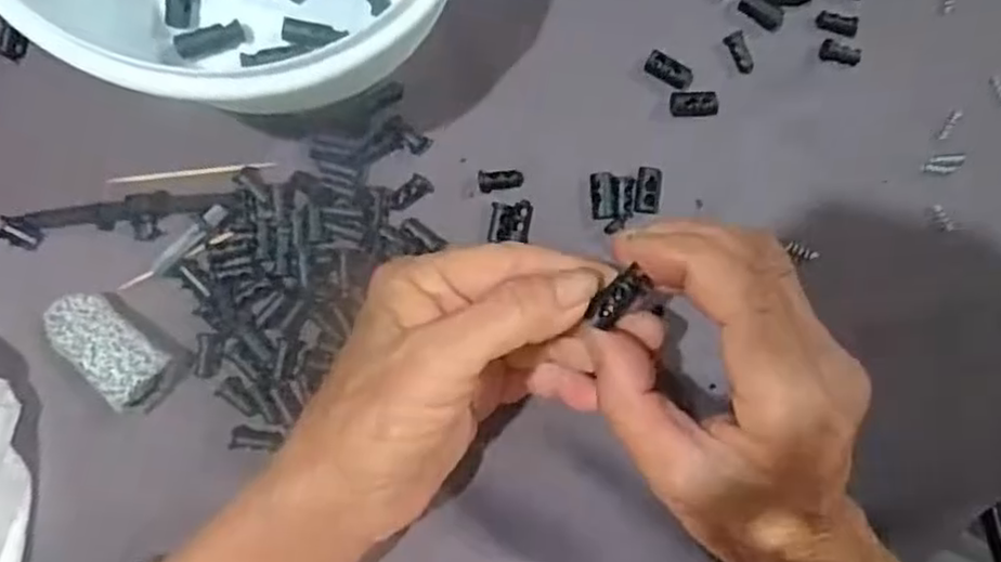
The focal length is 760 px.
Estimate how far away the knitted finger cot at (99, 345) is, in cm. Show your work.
Opposite edges: (56, 299), (151, 394)
Real span: about 4.9 cm
Span in the image = sqrt((151 - 56)^2 + (394 - 299)^2) = 134 px
Depth = focal length * real span / span in the image = 760 * 4.9 / 134 = 27.8 cm
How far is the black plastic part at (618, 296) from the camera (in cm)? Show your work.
Opposite edges: (589, 324), (645, 273)
Real span: about 2.5 cm
Span in the image = sqrt((645 - 589)^2 + (324 - 273)^2) = 76 px
Depth = focal length * real span / span in the image = 760 * 2.5 / 76 = 25.0 cm
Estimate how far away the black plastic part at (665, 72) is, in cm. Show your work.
Opposite edges: (646, 58), (691, 83)
Real span: about 2.1 cm
Span in the image = sqrt((691 - 646)^2 + (83 - 58)^2) = 51 px
Depth = focal length * real span / span in the image = 760 * 2.1 / 51 = 31.3 cm
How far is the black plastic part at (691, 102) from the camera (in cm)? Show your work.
Opposite edges: (668, 104), (719, 103)
Real span: about 2.1 cm
Span in the image = sqrt((719 - 668)^2 + (104 - 103)^2) = 51 px
Depth = focal length * real span / span in the image = 760 * 2.1 / 51 = 31.3 cm
